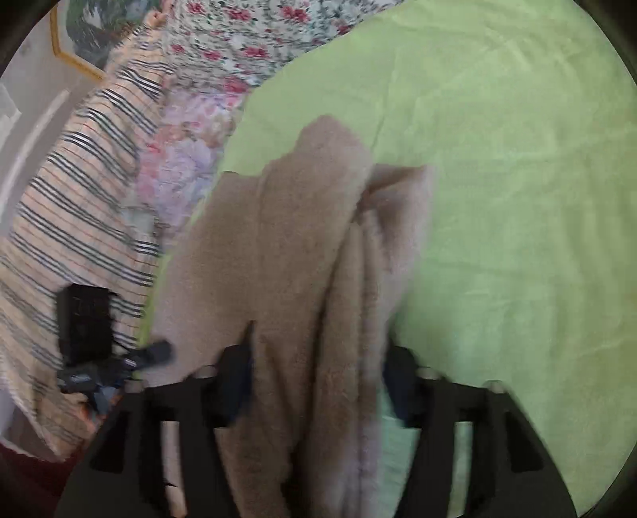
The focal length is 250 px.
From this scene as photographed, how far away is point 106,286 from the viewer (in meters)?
0.417

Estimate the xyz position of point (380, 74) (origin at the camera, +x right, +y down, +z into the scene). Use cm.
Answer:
(6.3, -18.9, 18.3)

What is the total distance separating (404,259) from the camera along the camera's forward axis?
10.5 cm

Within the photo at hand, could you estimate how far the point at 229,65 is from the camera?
385 millimetres

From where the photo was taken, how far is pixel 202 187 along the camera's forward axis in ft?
1.640

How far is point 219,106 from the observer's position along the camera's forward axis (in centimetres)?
46.3

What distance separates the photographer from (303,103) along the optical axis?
0.869ft

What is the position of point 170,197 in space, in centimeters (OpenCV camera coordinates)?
(-33.3, -15.4, 47.7)

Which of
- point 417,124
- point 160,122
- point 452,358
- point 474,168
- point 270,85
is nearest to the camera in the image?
point 452,358

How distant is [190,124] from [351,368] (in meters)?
0.609

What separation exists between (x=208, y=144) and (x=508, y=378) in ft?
2.022

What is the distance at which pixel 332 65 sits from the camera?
24.2 centimetres

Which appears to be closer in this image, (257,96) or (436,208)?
(436,208)

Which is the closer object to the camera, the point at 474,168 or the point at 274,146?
the point at 474,168

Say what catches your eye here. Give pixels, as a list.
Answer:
- striped cloth (72, 207)

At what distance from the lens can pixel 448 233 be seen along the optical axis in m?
0.111

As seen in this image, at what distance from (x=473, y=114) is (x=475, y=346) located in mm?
139

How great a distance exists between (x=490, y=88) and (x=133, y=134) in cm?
73.6
